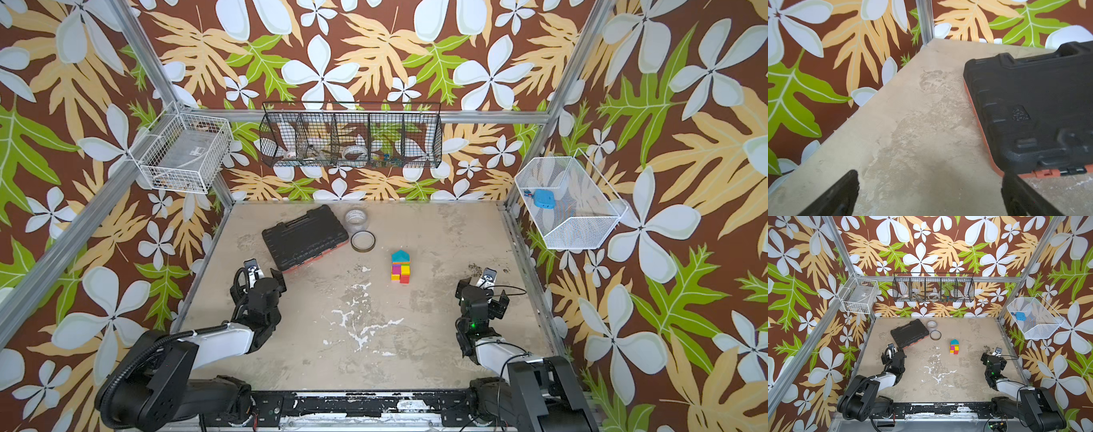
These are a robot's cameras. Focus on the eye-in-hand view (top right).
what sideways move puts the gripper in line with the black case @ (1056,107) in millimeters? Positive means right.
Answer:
152
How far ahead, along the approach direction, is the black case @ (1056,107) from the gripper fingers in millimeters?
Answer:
88
